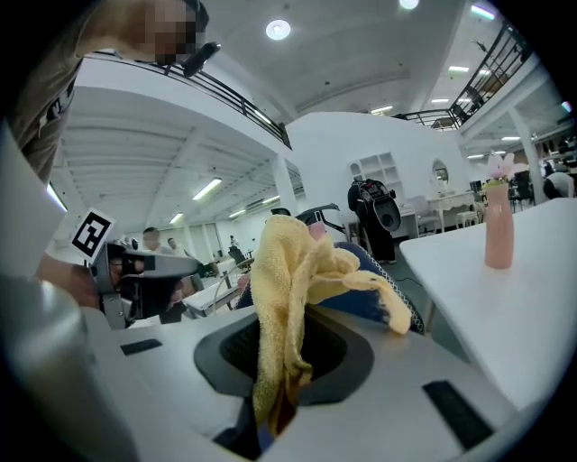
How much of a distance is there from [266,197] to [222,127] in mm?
3612

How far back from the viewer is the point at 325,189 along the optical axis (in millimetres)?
2968

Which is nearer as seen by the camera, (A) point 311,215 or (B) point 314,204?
(A) point 311,215

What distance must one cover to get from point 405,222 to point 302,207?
3531mm

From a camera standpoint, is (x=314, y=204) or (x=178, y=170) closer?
(x=178, y=170)

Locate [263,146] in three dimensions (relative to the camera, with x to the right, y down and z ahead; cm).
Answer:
(-41.8, -149.7, 209.0)

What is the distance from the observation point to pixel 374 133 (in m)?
2.301

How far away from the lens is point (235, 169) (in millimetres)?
2916

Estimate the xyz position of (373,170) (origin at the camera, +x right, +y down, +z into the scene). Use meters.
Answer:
(1.773, -1.310, 2.387)

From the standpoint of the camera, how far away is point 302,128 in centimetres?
302.2

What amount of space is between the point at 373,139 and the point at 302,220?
252.4cm

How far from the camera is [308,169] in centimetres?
308.8

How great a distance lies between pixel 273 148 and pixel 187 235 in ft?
15.211

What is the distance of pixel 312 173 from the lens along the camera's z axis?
3064 millimetres

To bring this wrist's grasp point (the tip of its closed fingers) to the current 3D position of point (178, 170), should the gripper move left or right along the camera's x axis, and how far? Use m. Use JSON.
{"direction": "left", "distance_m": 1.901}

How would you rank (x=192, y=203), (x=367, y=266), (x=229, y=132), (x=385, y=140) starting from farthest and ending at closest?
(x=192, y=203)
(x=385, y=140)
(x=229, y=132)
(x=367, y=266)

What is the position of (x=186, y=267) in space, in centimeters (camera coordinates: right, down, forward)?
(-14.3, 4.8, 16.2)

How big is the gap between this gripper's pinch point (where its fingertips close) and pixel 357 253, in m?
0.239

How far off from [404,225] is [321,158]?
237.1 cm

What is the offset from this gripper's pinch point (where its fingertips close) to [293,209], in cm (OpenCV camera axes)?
(11.2, -50.4, 246.0)

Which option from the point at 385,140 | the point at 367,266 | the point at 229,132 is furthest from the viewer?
the point at 385,140

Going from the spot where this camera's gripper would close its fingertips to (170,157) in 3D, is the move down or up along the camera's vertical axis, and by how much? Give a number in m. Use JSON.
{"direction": "up", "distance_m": 1.333}

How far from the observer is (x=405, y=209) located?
6.514 feet

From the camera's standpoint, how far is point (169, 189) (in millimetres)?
2536

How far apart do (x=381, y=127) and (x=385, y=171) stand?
1110mm

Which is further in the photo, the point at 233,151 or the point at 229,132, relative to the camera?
the point at 233,151

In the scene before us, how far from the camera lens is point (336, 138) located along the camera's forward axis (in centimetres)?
268.4
